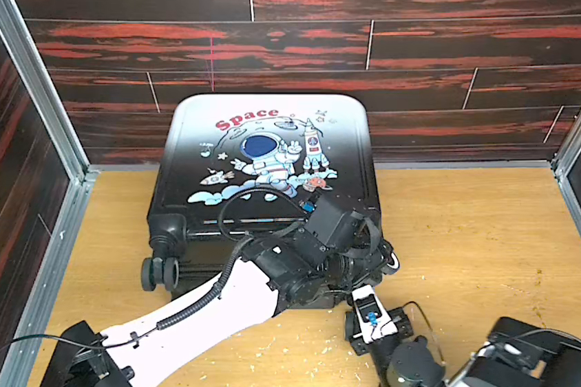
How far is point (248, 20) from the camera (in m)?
0.948
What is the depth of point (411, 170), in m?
1.224
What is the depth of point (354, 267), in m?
0.682
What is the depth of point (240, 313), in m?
0.528
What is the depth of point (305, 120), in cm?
97.2
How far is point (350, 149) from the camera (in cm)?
91.2
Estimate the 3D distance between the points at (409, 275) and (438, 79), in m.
0.413
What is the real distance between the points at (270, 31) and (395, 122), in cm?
34.4
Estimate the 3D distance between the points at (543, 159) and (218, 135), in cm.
82.6
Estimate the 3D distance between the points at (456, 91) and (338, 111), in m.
0.280
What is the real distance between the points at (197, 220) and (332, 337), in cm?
34.7
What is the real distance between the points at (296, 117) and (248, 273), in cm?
50.4
